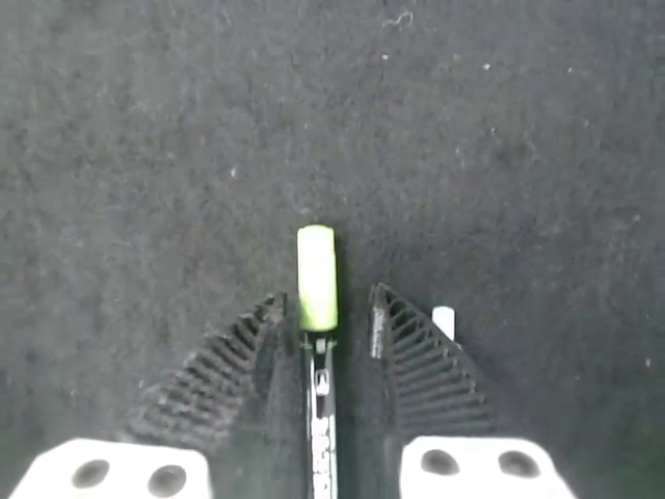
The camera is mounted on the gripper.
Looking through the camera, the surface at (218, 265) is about thirteen centimetres away.
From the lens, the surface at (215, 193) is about thirteen centimetres away.
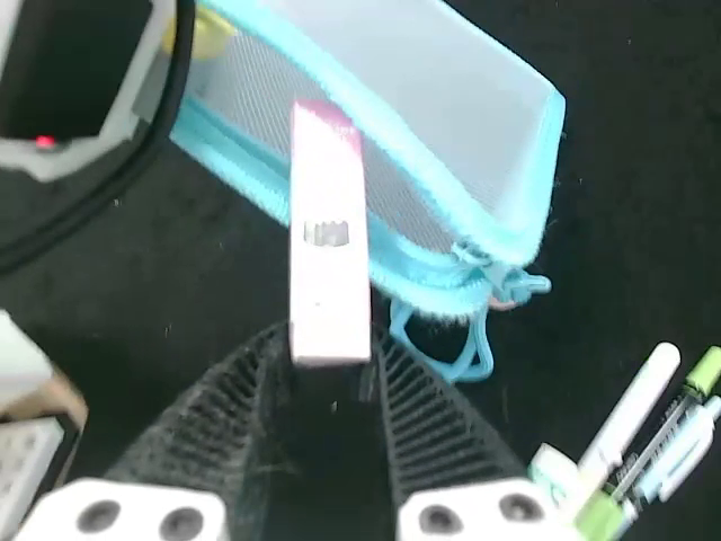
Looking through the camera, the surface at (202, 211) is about twenty-seven centimetres away.
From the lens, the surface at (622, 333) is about twenty-seven centimetres away.
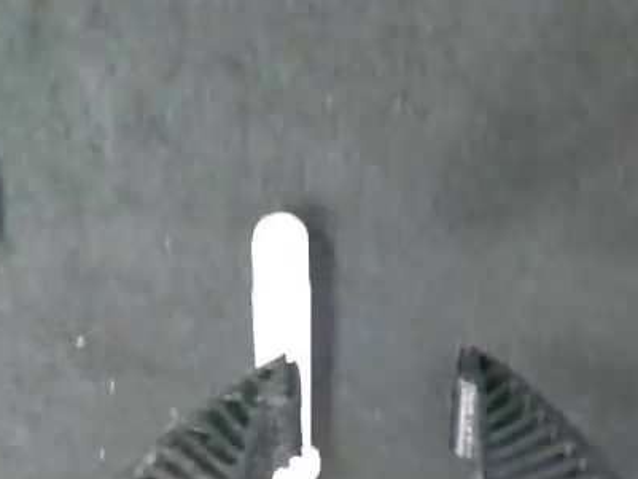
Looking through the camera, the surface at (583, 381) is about sixteen centimetres away.
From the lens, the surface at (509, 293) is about fifteen centimetres away.
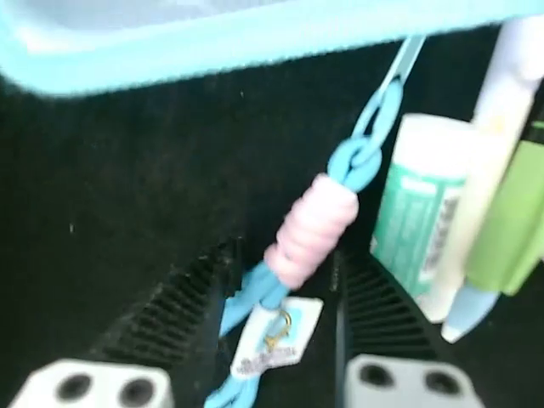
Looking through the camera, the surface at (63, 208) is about twelve centimetres away.
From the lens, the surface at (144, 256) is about thirteen centimetres away.
